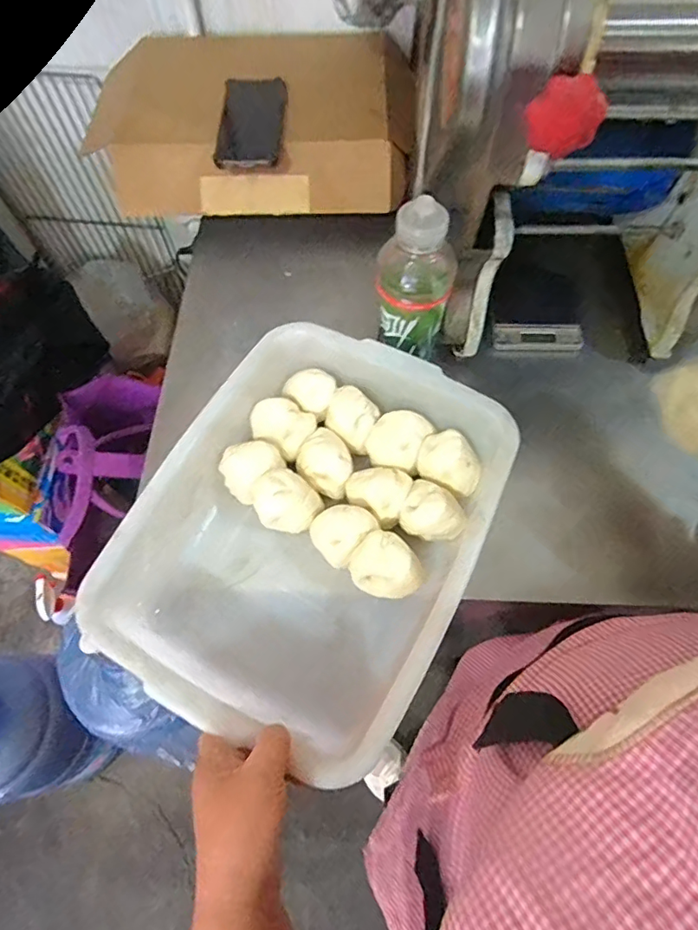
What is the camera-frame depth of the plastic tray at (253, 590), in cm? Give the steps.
Edges: (395, 348), (198, 730)
Physical span across the view: about 39.9 cm
Span in pixels = sqrt((395 - 198)^2 + (730 - 348)^2) = 430 px
Focal length: about 520 px
Depth = focal length * physical span / span in pixels = 520 * 39.9 / 430 = 48.3 cm
